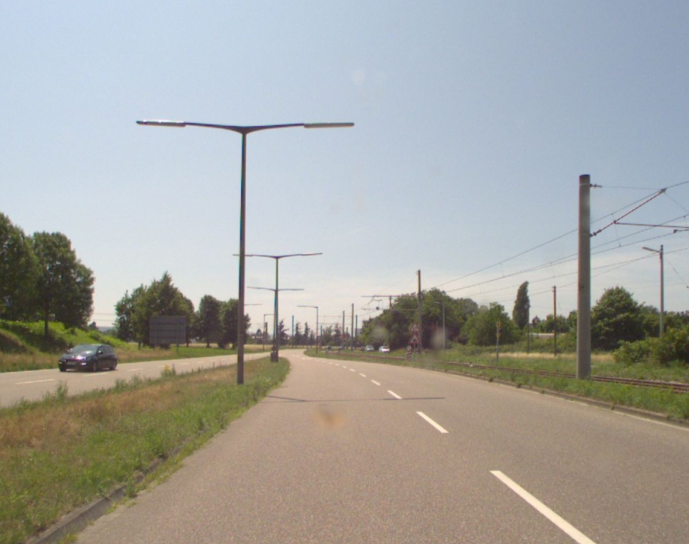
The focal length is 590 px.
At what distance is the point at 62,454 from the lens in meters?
6.53

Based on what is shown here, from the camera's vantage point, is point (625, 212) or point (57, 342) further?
point (57, 342)

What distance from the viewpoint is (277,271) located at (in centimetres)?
4812

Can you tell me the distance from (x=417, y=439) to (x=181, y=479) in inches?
156

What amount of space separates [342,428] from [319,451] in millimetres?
2280

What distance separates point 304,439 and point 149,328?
6344 centimetres

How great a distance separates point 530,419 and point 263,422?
16.5 feet

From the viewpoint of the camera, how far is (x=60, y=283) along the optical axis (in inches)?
2044

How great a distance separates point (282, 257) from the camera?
48240mm

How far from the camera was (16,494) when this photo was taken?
4.80 meters

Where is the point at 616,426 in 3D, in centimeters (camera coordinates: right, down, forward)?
(458, 261, 994)

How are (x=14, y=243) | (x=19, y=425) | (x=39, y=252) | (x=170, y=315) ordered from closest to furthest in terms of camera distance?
(x=19, y=425)
(x=14, y=243)
(x=39, y=252)
(x=170, y=315)

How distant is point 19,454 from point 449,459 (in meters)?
5.06

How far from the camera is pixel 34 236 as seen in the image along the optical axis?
176 feet

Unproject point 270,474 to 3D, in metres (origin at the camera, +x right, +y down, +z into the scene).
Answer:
(-0.87, 2.31, 6.50)

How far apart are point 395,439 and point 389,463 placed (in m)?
1.80

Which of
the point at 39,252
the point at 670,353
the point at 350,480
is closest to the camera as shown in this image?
the point at 350,480

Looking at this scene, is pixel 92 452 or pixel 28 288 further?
pixel 28 288

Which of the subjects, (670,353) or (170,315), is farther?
(170,315)

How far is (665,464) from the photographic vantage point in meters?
6.95

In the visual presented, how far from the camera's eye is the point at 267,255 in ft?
158

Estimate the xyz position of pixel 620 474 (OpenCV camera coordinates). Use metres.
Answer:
(3.04, 2.23, 6.44)

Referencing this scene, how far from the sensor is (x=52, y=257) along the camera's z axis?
5372 centimetres
